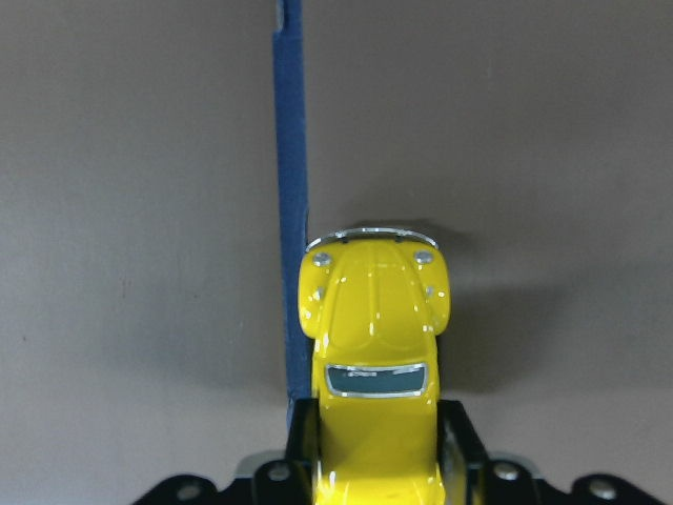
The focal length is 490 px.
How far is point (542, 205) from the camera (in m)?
0.166
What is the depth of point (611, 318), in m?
0.171
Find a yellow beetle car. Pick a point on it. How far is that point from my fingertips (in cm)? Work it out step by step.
Where the fingertips would meet: pixel (377, 429), depth ≈ 16.0 cm
Yellow beetle car: pixel (374, 300), depth ≈ 14.0 cm
Forward = object depth - fingertip depth = 14.0 - 16.0 = -2.0 cm
Right of the fingertips ≈ -0.2 cm
Down from the fingertips ≈ -4.4 cm
Straight-line distance = sqrt(forward^2 + right^2 + down^2) = sqrt((-2.0)^2 + (-0.2)^2 + (-4.4)^2) = 4.8 cm
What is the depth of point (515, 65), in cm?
15.9
